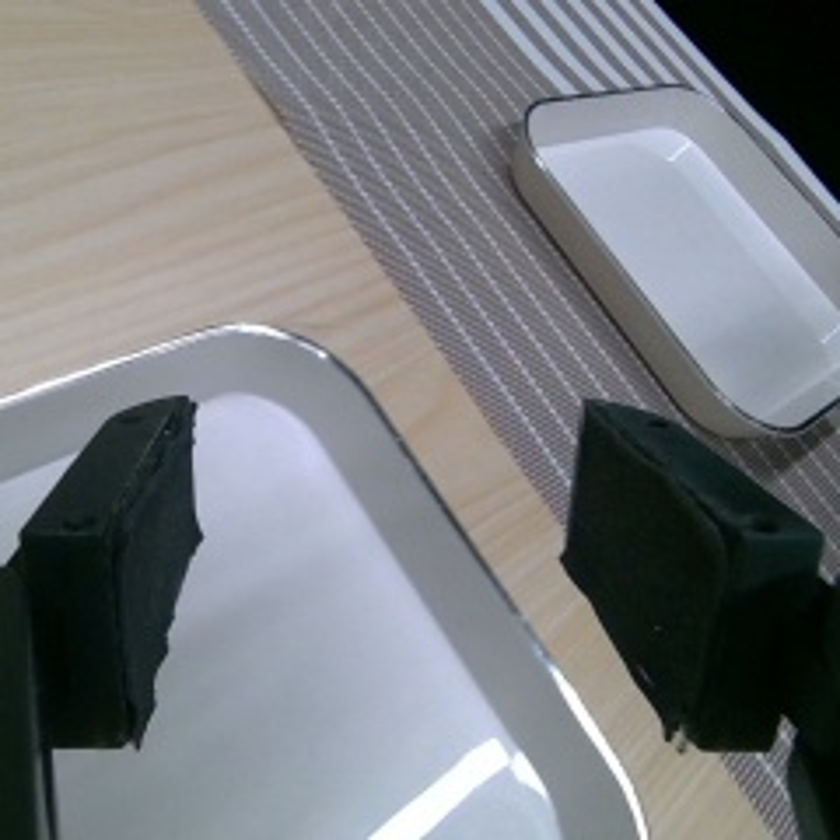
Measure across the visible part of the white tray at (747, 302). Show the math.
Physical size ≈ 15.9 cm
Edge pixels: (588, 94), (829, 408)
Size in the image = √((829 − 588)² + (408 − 94)²) = 396 px
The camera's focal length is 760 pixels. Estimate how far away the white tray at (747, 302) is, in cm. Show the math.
Depth = focal length × physical size ÷ size in the image = 760 × 15.9 ÷ 396 = 30.5 cm
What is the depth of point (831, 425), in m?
0.294
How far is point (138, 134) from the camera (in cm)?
22.6
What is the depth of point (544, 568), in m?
0.208
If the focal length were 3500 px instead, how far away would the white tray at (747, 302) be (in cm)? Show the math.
Depth = focal length × physical size ÷ size in the image = 3500 × 15.9 ÷ 396 = 140.5 cm
